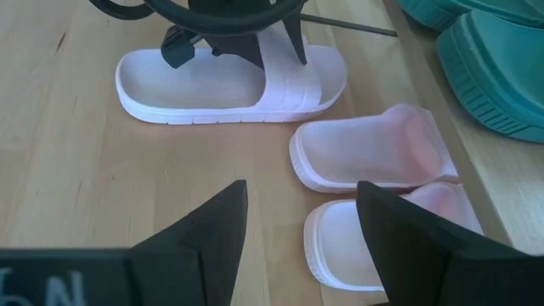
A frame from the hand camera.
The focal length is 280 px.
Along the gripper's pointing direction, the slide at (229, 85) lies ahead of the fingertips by two hundred twenty-six millimetres.
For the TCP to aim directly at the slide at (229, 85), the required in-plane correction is fifty-nine millimetres left and eighteen millimetres up.
